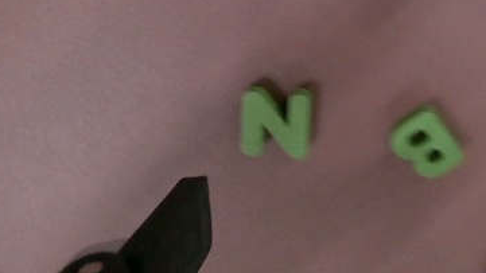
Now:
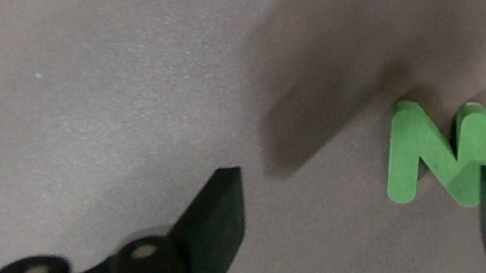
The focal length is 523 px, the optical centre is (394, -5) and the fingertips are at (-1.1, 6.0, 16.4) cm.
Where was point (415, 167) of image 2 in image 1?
[259, 131]
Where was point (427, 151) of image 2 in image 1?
[267, 119]
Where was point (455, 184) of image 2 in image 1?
[288, 143]
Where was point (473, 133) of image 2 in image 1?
[299, 108]
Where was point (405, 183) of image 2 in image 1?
[253, 142]
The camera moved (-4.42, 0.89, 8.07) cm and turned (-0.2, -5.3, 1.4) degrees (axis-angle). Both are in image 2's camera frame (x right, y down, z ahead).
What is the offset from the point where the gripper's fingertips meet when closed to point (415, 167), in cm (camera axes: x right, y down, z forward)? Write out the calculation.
In image 1: (259, 131)
Lens distortion: small
Corrected for the turn = (259, 131) rotated by (0.2, 5.3, -1.4) degrees = (313, 129)
Parallax in x = 313 - 415 = -102 px
Pixels from centre = 313 - 394 = -81 px
Depth = (focal length * move right - pixels from centre * move ahead) / parallax = (523 * (-4.42) - (-81) * 8.07) / (-102) = (-2311.66 - (-653.67)) / (-102) = -1657.99 / (-102) = 16.3 cm
Right of the camera = (x - centre x) * depth / focal length = (415 - 394) * 16.3 / 523 = 0.7 cm
Down from the camera = (y - centre y) * depth / focal length = (167 - (-5)) * 16.3 / 523 = 5.4 cm
Offset = (right, down, depth) - fingertips = (0.7, 5.4, 16.3) - (-1.1, 6.0, 16.4) = (1.8, -0.6, -0.1) cm
Between the fingers? yes
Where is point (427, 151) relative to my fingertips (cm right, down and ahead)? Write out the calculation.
In image 1: (267, 119)
Lens distortion: small
Corrected for the turn = (267, 119) rotated by (0.2, 5.3, -1.4) degrees = (320, 117)
Parallax in x = 320 - 427 = -107 px
Pixels from centre = 320 - 394 = -74 px
Depth = (focal length * move right - pixels from centre * move ahead) / parallax = (523 * (-4.42) - (-74) * 8.07) / (-107) = (-2311.66 - (-597.18)) / (-107) = -1714.48 / (-107) = 16.0 cm
Right of the camera = (x - centre x) * depth / focal length = (427 - 394) * 16.0 / 523 = 1.0 cm
Down from the camera = (y - centre y) * depth / focal length = (151 - (-5)) * 16.0 / 523 = 4.8 cm
Offset = (right, down, depth) - fingertips = (1.0, 4.8, 16.0) - (-1.1, 6.0, 16.4) = (2.1, -1.2, -0.4) cm
Between the fingers? maybe
